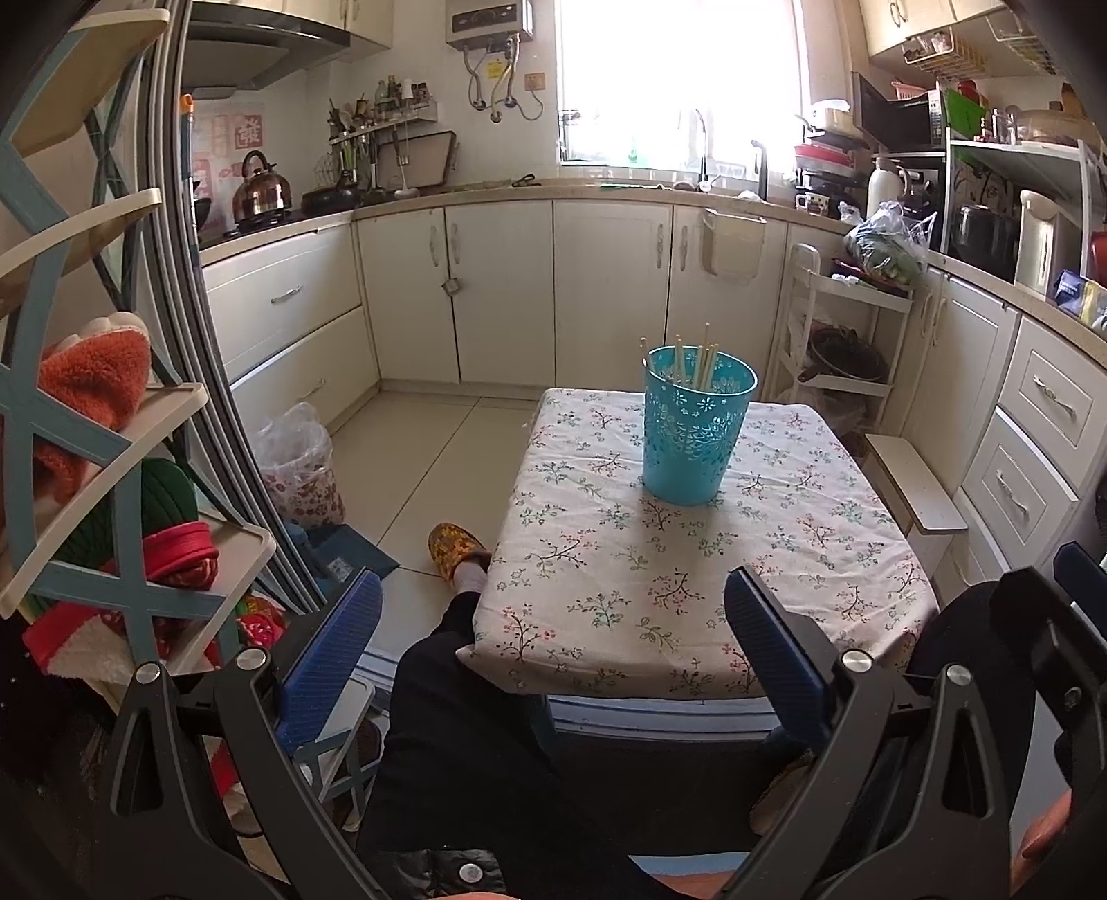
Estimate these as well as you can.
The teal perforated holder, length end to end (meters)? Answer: 0.199 meters
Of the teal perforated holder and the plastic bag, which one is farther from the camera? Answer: The plastic bag
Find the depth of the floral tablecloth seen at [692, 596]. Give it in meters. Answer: 0.378 meters
